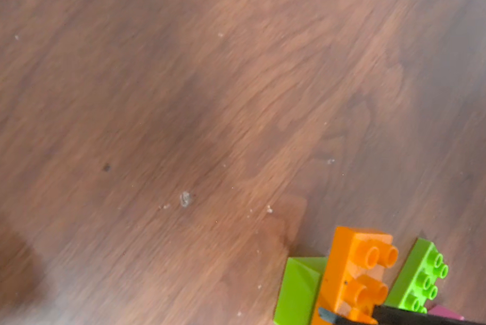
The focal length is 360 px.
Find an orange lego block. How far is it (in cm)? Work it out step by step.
Position in the image: (351, 292)
Edge pixels: (317, 300), (371, 315)
Apparent size = sqrt((371 - 317)^2 + (315 - 300)^2) = 56 px
Actual size ≈ 2.3 cm
Depth = focal length * actual size / apparent size = 360 * 2.3 / 56 = 14.8 cm
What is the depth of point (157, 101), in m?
0.122
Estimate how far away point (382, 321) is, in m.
0.151
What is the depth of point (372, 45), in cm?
18.0
